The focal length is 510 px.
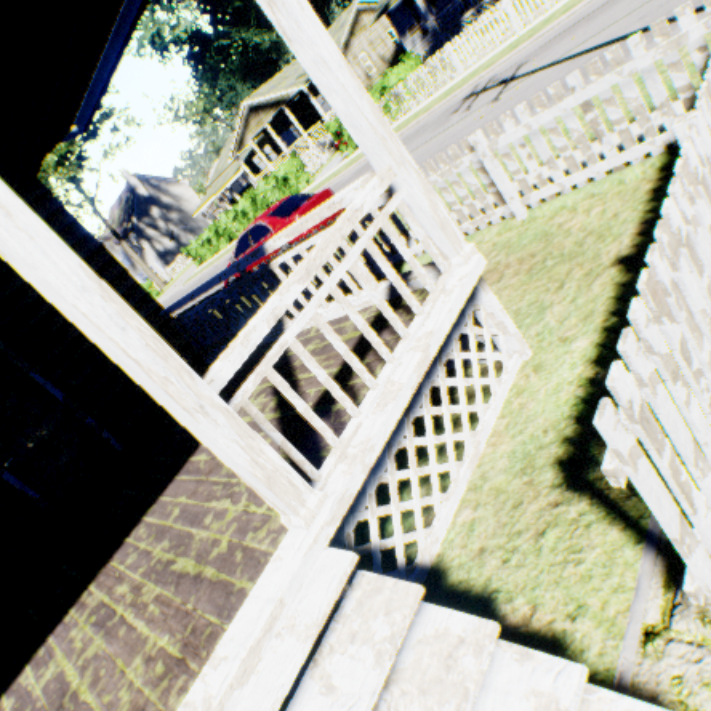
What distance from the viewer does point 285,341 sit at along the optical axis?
3070 mm

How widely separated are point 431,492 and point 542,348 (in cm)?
165

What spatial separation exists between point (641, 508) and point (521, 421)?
122cm

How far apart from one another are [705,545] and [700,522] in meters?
0.16

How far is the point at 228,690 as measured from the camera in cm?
229

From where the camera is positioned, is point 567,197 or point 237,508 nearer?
point 237,508

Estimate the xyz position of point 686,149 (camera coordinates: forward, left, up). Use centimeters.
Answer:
(302, -175, 109)

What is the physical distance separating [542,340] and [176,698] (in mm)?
3958

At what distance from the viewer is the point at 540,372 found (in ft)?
14.7

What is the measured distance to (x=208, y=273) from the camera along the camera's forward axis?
31662 mm

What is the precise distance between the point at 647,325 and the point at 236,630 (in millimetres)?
2425

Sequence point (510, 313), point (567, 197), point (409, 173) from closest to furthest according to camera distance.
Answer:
point (409, 173)
point (510, 313)
point (567, 197)

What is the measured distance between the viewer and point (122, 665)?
10.1 feet

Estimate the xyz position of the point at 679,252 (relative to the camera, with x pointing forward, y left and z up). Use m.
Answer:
(2.71, -1.55, 0.49)

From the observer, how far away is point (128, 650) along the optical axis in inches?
125

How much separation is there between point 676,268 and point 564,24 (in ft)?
53.1

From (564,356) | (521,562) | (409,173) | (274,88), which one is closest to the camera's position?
(521,562)

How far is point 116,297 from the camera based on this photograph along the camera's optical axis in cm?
238

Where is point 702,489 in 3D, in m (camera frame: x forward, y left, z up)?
(2.47, -1.55, -0.61)

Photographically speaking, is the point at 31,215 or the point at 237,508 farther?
the point at 237,508

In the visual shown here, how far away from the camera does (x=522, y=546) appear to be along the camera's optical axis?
3.27 m

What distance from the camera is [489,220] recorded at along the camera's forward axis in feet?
23.8

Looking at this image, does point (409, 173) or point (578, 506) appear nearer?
point (578, 506)
